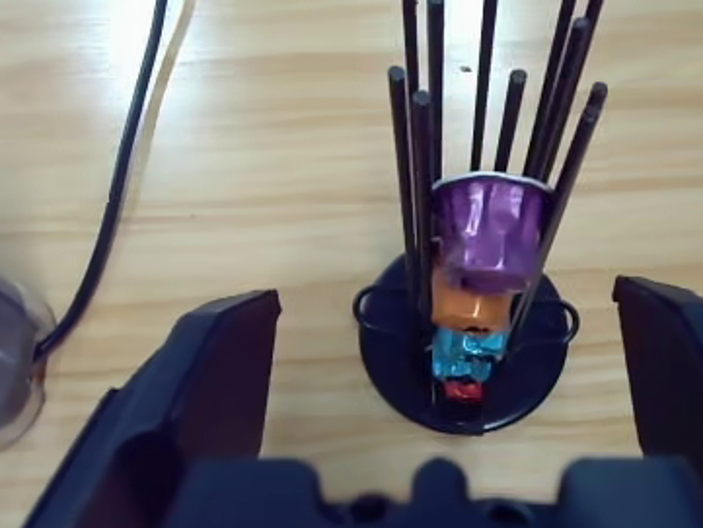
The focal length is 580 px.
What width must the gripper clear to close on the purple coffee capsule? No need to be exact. 3 cm.
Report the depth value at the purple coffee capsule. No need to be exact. 15 cm.
